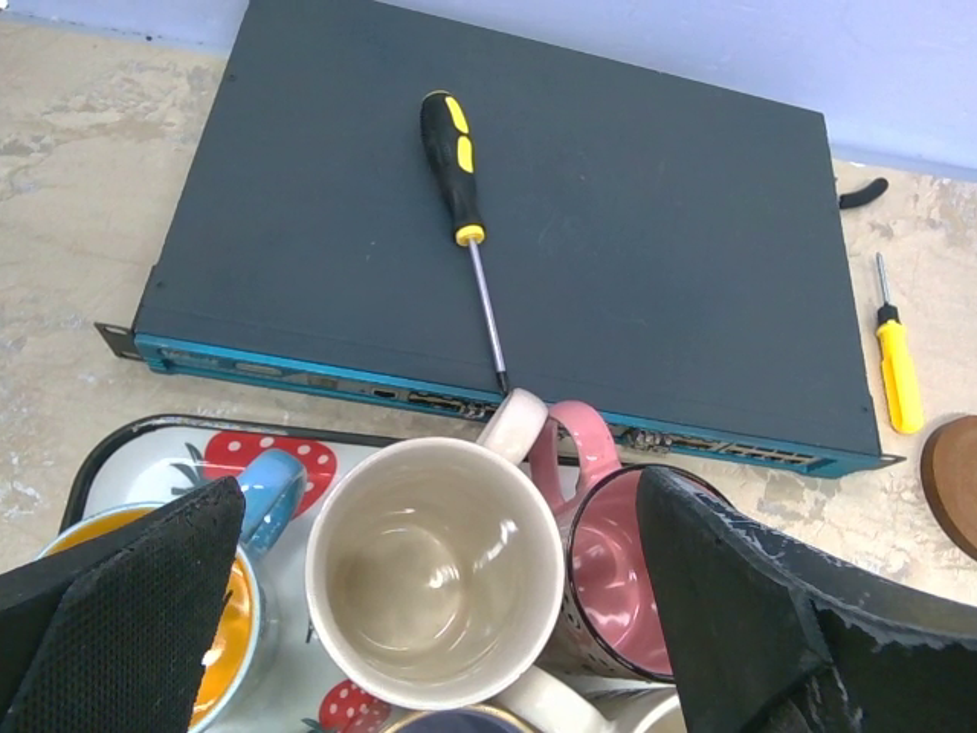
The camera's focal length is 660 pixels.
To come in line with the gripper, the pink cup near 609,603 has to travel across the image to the left.
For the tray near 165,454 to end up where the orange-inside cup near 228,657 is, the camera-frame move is 3.2 inches to the right, 2.2 inches down and 4.8 inches back.
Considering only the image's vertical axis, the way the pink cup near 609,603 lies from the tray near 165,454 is down.
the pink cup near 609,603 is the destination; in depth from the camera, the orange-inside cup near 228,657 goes farther
